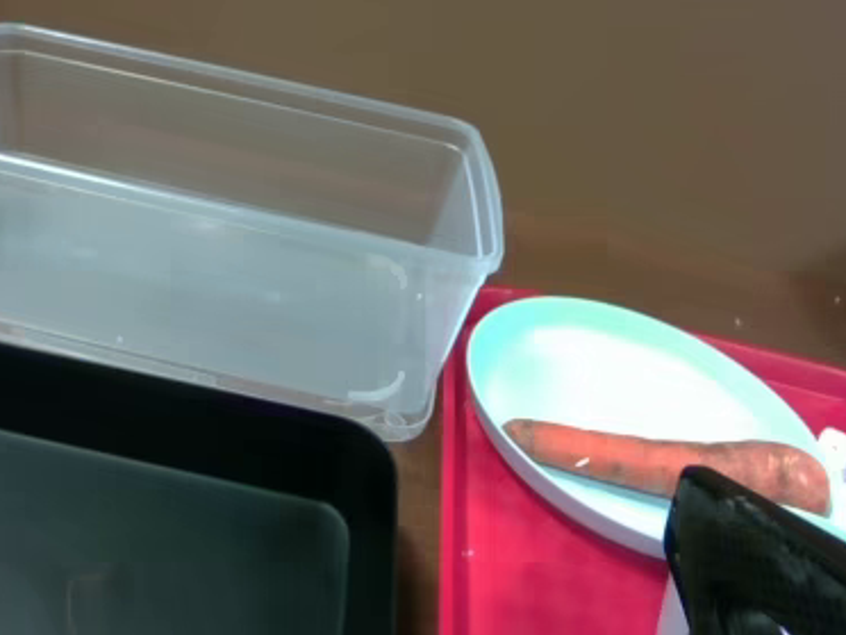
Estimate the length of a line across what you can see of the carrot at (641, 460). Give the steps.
Real size ≈ 13.6 cm
Opposite edges: (519, 446), (829, 482)
Size in pixels = √((829 - 519)² + (482 - 446)²) = 312 px
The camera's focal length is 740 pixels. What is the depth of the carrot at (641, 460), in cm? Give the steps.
Depth = focal length × real size / size in pixels = 740 × 13.6 / 312 = 32.3 cm
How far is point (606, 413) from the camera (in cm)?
39.3
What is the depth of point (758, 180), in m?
0.58
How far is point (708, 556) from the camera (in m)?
0.09
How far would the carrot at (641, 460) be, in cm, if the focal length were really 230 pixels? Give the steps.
Depth = focal length × real size / size in pixels = 230 × 13.6 / 312 = 10.0 cm
